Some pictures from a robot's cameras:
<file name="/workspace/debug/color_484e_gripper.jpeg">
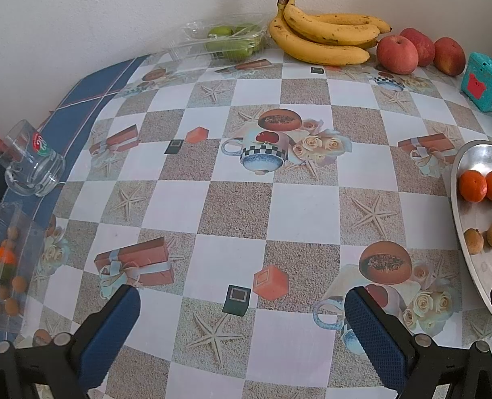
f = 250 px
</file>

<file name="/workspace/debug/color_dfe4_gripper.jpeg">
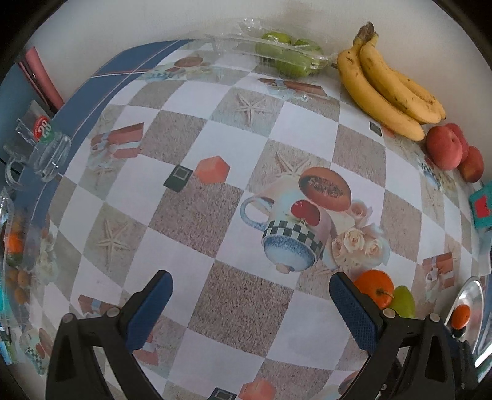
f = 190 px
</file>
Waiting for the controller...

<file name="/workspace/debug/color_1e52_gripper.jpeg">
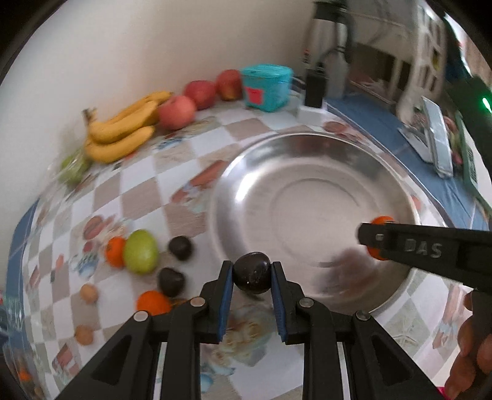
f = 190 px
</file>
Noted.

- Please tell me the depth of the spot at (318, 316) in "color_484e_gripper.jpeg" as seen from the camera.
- Along the camera's viewing axis, the spot at (318, 316) in "color_484e_gripper.jpeg" is 17.6 cm out.
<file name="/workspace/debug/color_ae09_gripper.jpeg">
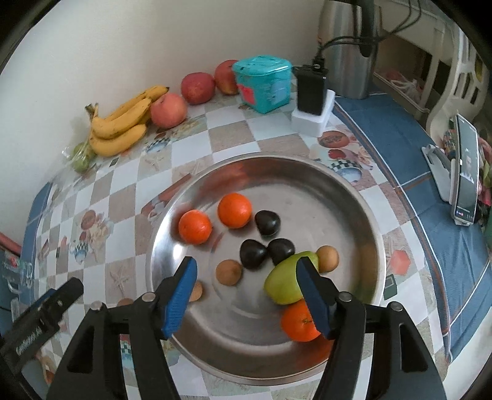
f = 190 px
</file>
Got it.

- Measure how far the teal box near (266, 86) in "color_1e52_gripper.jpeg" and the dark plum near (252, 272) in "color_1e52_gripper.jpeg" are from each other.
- The direct distance between the teal box near (266, 86) in "color_1e52_gripper.jpeg" and the dark plum near (252, 272) in "color_1e52_gripper.jpeg" works out to 31.7 cm.
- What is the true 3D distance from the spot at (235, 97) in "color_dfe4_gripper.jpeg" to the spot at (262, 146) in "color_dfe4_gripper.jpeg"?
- The distance from the spot at (235, 97) in "color_dfe4_gripper.jpeg" to the spot at (262, 146) in "color_dfe4_gripper.jpeg" is 7.9 cm.
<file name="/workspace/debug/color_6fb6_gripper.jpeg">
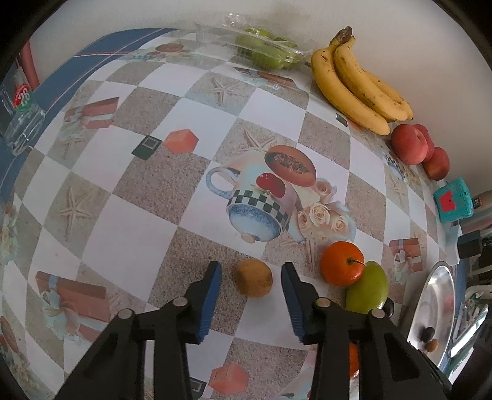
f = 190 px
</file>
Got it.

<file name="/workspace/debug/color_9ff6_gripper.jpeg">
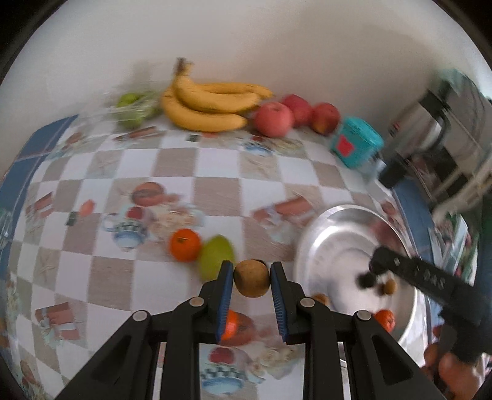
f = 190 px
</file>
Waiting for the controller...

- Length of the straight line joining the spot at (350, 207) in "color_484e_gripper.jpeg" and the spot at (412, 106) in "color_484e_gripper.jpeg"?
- The direct distance between the spot at (350, 207) in "color_484e_gripper.jpeg" and the spot at (412, 106) in "color_484e_gripper.jpeg" works out to 20.5 cm.
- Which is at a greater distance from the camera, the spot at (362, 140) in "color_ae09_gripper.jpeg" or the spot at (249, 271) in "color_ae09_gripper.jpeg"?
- Looking at the spot at (362, 140) in "color_ae09_gripper.jpeg" and the spot at (249, 271) in "color_ae09_gripper.jpeg", the one further back is the spot at (362, 140) in "color_ae09_gripper.jpeg".
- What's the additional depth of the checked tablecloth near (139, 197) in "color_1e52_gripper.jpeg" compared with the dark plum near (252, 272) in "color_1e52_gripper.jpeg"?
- The depth gap between the dark plum near (252, 272) in "color_1e52_gripper.jpeg" and the farther checked tablecloth near (139, 197) in "color_1e52_gripper.jpeg" is 12.6 cm.
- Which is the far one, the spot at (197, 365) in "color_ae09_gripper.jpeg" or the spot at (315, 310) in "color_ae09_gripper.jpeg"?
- Checking the spot at (197, 365) in "color_ae09_gripper.jpeg" against the spot at (315, 310) in "color_ae09_gripper.jpeg", the farther from the camera turns out to be the spot at (197, 365) in "color_ae09_gripper.jpeg".
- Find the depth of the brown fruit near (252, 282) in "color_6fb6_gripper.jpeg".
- The brown fruit near (252, 282) in "color_6fb6_gripper.jpeg" sits 11.4 cm from the camera.
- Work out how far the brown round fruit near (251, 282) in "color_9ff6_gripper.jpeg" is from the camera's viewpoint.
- The range from the camera to the brown round fruit near (251, 282) in "color_9ff6_gripper.jpeg" is 11.2 cm.
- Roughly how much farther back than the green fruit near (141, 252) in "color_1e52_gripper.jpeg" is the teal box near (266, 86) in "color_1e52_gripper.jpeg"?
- The additional distance from the camera to the teal box near (266, 86) in "color_1e52_gripper.jpeg", beyond the green fruit near (141, 252) in "color_1e52_gripper.jpeg", is 11.9 cm.
